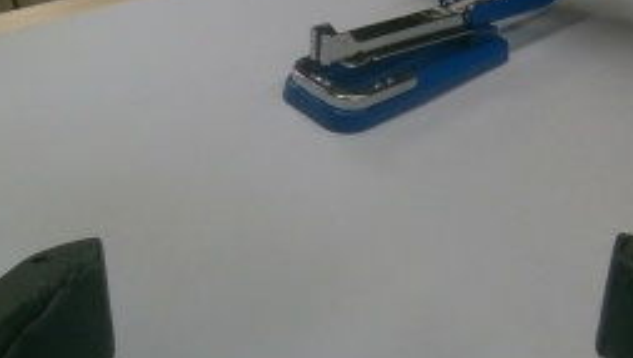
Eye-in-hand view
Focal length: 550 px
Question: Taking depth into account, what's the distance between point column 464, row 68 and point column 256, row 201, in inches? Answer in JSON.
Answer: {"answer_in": 6}

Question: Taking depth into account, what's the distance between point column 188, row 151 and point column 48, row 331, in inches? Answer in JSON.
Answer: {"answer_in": 7}

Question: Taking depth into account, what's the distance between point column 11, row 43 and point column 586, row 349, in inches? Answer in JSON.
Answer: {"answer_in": 14}

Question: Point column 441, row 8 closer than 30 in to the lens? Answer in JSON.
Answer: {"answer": true}

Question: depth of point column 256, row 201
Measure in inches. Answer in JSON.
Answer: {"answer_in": 9}

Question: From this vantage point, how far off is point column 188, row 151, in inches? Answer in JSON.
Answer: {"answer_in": 10}

